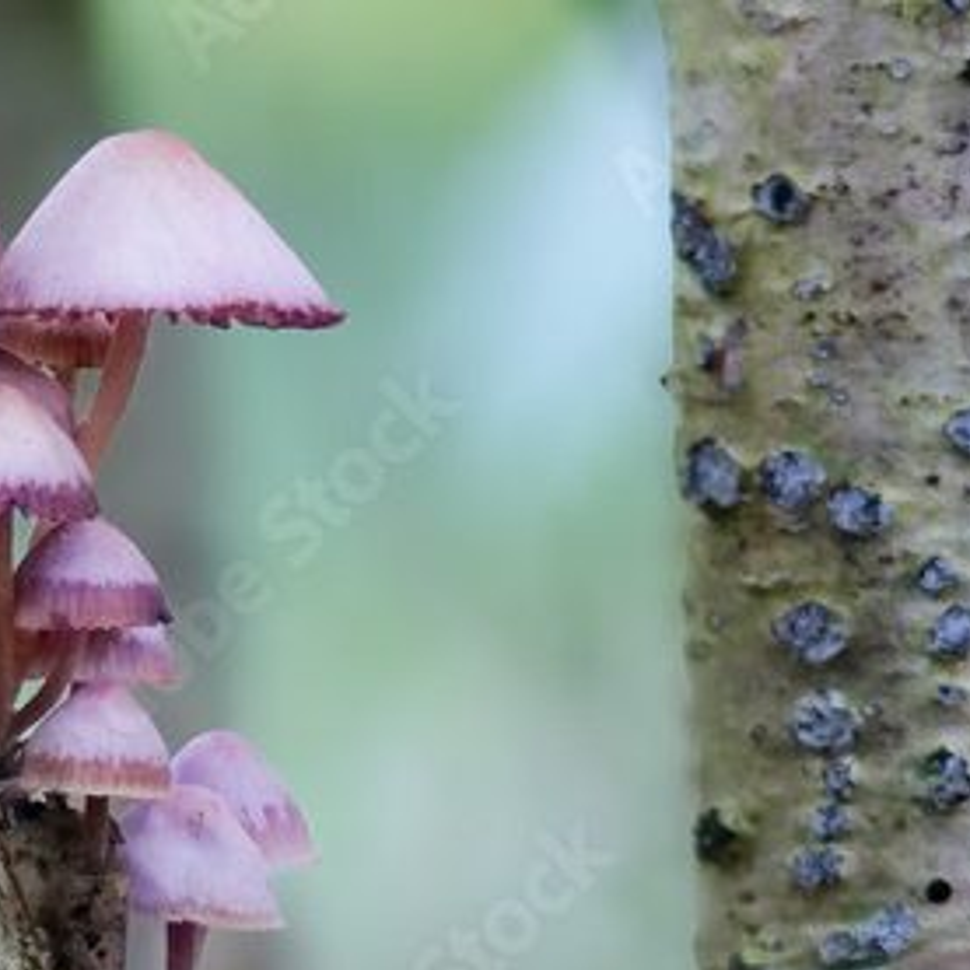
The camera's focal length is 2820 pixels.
The 3D distance between the mushroom stem located at (1,635) and the mushroom cluster located at (50,467) comes to 0.020 m.
Measured from the camera, the mushroom cluster located at (50,467) is 0.238 m away.
The range from the camera to the mushroom stem located at (1,635) is 0.250 m.
The bell-shaped mushroom cap located at (152,246) sits 0.240 m from the camera.
